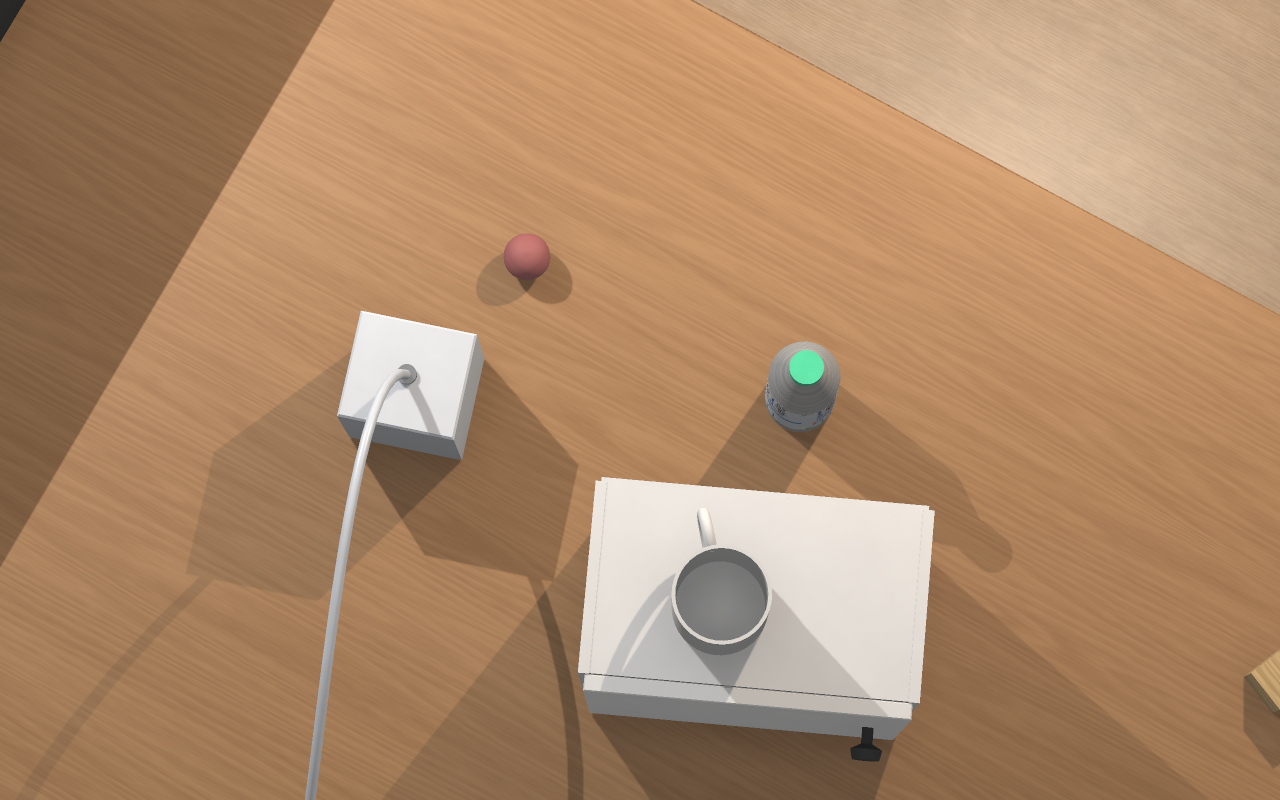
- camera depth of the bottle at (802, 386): 9.9 ft.
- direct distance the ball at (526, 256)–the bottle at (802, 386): 1.0 ft.
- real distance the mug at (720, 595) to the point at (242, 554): 1.7 ft.
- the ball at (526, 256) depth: 10.3 ft.
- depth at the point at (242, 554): 10.3 ft.
